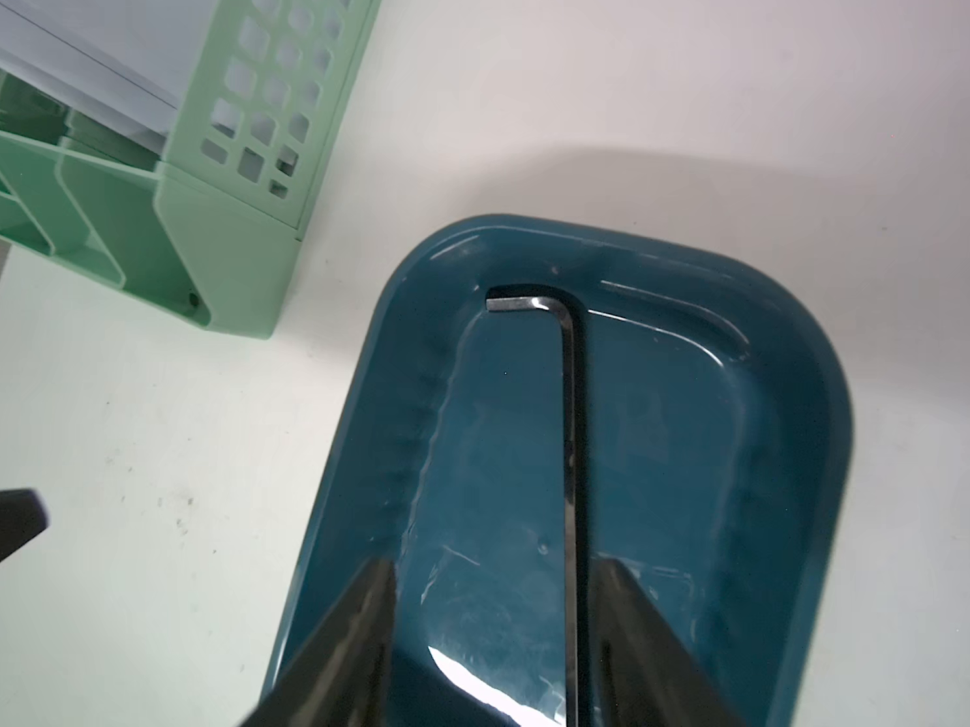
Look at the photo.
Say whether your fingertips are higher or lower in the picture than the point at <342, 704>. Higher
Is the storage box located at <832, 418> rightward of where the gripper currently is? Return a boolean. True
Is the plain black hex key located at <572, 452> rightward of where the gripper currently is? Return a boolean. True
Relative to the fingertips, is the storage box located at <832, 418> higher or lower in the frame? Higher
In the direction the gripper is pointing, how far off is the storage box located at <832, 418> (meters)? About 0.042 m
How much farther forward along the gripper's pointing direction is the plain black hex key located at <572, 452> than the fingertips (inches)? About 3.8 in
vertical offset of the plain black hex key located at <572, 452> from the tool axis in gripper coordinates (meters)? 0.047 m down
